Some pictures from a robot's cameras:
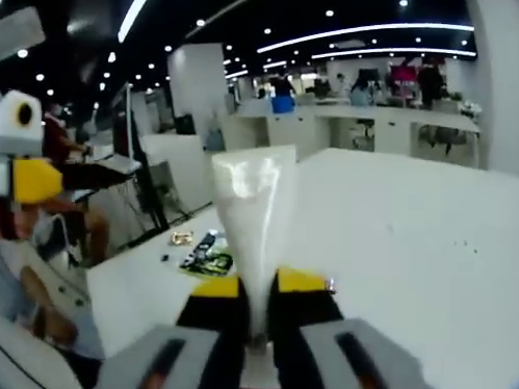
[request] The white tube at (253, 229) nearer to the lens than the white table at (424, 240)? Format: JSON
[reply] {"answer": true}
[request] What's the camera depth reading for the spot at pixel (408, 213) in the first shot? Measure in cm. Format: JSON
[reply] {"answer_cm": 47.1}
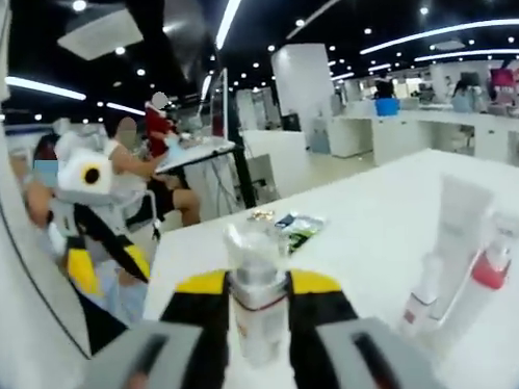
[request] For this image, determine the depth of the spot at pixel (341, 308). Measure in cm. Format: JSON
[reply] {"answer_cm": 8.0}
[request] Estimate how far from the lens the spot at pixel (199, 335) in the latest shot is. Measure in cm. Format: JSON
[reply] {"answer_cm": 6.5}
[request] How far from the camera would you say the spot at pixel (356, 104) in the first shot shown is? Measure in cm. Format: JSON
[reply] {"answer_cm": 306.2}
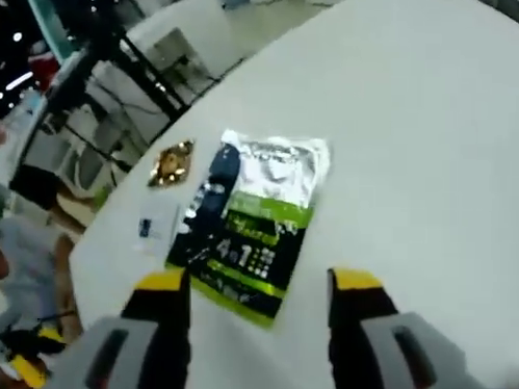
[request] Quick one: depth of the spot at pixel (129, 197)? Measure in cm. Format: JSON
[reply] {"answer_cm": 26.0}
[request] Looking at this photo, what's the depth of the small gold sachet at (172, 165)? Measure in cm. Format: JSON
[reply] {"answer_cm": 24.6}
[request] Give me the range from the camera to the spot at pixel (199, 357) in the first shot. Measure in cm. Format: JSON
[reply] {"answer_cm": 4.9}
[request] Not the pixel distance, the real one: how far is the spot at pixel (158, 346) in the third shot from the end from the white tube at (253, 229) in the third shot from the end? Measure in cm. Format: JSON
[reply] {"answer_cm": 7.1}
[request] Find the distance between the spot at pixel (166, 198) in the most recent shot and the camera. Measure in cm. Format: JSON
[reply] {"answer_cm": 22.8}
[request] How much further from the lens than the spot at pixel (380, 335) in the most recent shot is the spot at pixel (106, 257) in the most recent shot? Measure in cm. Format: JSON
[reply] {"answer_cm": 18.3}
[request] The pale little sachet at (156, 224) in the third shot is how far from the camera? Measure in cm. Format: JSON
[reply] {"answer_cm": 21.9}
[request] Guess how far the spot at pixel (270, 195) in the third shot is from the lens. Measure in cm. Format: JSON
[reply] {"answer_cm": 18.1}
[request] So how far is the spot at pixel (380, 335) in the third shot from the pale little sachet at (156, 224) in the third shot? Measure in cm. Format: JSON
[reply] {"answer_cm": 22.6}
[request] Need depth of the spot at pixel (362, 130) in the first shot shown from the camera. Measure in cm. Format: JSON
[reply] {"answer_cm": 369.5}
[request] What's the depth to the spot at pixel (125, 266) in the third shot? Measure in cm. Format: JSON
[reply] {"answer_cm": 21.3}
